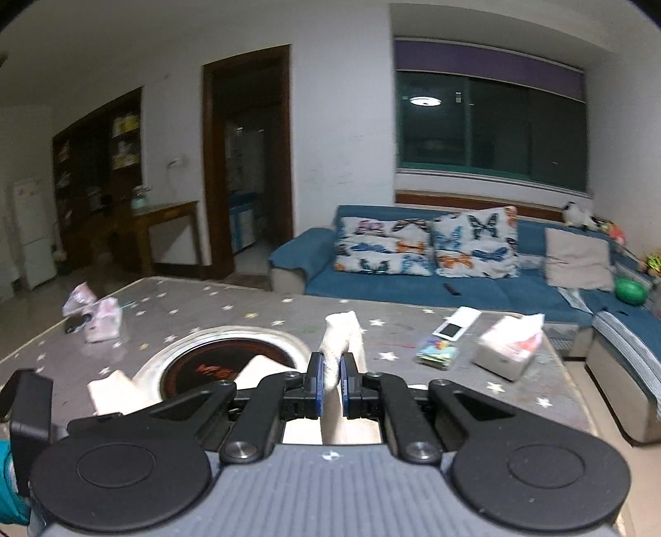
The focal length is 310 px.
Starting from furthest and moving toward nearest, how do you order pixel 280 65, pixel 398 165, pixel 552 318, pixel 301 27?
pixel 398 165 > pixel 280 65 > pixel 301 27 > pixel 552 318

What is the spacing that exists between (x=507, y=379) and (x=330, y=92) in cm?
227.3

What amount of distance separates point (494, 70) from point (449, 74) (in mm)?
483

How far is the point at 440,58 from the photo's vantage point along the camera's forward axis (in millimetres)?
2186

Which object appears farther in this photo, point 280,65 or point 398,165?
point 398,165

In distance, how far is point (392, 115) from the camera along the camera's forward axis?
1.979 m

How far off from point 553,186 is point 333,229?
2201mm

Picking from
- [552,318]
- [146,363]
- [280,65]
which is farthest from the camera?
[280,65]

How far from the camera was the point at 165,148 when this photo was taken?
2462mm

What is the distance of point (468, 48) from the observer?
81.31 inches

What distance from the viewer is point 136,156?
268.7 centimetres

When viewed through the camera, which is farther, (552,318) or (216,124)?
(216,124)

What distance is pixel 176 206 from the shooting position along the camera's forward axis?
2320mm

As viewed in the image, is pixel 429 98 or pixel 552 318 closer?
pixel 552 318

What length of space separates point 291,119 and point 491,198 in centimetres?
179.1

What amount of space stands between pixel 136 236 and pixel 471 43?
3.450 metres

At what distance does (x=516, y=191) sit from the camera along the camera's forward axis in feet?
7.545

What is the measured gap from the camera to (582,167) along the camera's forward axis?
7.092ft

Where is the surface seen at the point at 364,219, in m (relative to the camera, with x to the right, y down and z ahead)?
(0.243, -0.458, 2.094)

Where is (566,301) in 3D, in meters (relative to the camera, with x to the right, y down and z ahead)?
(1.401, 0.093, 1.423)

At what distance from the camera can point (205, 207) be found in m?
2.583

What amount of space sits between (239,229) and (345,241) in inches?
74.95

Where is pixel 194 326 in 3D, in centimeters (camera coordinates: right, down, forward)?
(-29.7, 8.9, 62.8)
